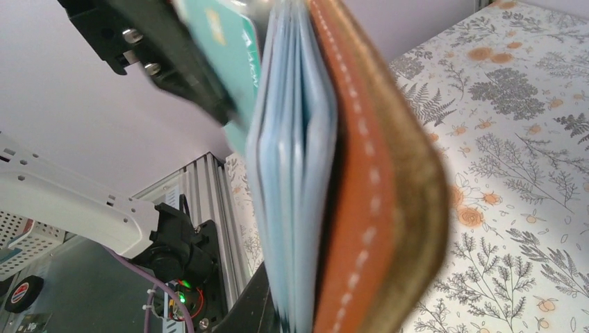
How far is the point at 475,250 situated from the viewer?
36.3cm

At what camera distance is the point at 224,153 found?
0.749 m

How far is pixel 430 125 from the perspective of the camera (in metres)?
0.508

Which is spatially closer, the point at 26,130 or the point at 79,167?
the point at 26,130

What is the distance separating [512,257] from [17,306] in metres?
0.928

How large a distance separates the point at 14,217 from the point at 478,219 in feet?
3.903

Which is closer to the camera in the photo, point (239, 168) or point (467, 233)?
point (467, 233)

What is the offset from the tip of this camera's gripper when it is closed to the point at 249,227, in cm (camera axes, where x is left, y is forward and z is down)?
(8.6, 44.1, 7.2)

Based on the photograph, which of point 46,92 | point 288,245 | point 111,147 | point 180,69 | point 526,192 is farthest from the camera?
point 111,147

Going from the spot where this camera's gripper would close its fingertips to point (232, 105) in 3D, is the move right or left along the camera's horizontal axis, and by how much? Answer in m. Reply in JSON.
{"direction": "left", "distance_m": 0.028}

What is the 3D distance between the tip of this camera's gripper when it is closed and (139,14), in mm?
119

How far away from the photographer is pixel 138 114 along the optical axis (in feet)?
2.024

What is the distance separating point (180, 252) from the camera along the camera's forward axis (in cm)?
41.4

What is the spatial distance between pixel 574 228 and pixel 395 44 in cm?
49.8

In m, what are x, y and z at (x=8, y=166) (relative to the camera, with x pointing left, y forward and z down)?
(0.279, 0.287, -0.002)

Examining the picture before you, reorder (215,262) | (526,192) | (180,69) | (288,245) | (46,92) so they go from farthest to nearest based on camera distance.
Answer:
(46,92)
(215,262)
(526,192)
(180,69)
(288,245)

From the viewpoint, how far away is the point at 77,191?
33.2 centimetres

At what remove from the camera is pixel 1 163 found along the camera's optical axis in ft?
0.929

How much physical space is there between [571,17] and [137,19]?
0.715 metres

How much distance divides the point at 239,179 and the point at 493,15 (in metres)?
0.630

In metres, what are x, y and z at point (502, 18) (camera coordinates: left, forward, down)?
(-0.418, 0.597, -0.305)

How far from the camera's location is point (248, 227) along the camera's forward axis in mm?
539

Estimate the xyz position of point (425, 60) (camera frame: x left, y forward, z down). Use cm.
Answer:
(-26.9, 61.5, -22.5)

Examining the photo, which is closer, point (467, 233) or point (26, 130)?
point (467, 233)

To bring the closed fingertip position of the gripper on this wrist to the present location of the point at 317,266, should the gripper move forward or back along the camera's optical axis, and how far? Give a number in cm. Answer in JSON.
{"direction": "back", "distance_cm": 3.4}

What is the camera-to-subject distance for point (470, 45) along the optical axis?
588 millimetres

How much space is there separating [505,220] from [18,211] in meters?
0.553
